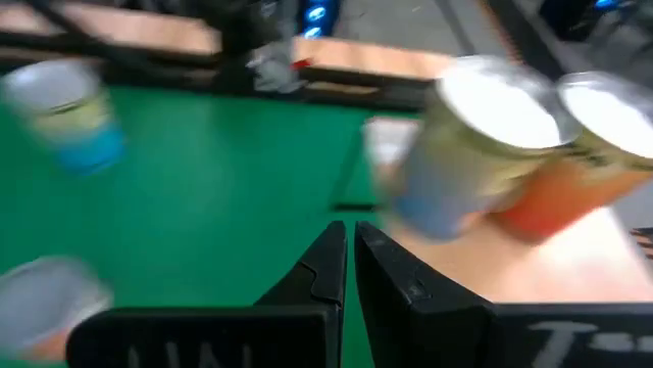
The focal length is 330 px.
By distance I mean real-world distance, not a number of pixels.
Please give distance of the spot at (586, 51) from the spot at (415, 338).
3329 mm

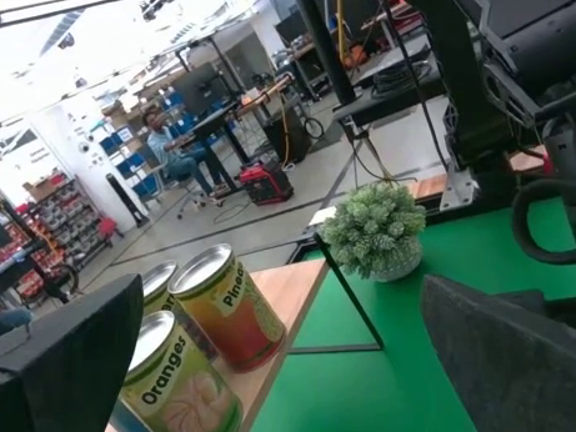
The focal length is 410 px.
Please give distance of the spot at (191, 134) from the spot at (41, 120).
2080 mm

